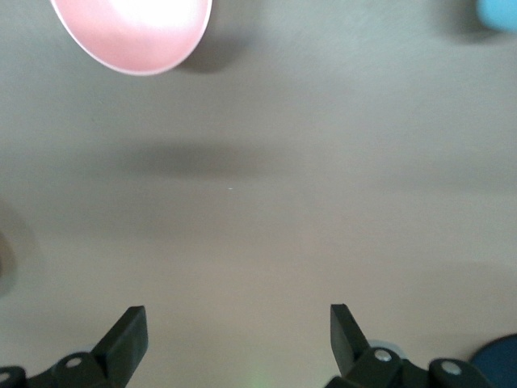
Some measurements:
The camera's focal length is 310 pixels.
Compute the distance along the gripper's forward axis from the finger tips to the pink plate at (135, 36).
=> 16.8 centimetres
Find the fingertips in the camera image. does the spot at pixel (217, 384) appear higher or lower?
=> lower
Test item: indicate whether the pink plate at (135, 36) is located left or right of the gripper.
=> left
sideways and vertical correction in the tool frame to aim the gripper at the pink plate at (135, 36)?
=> 11.1 centimetres left / 19.8 centimetres up
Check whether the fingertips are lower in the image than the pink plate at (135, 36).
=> yes
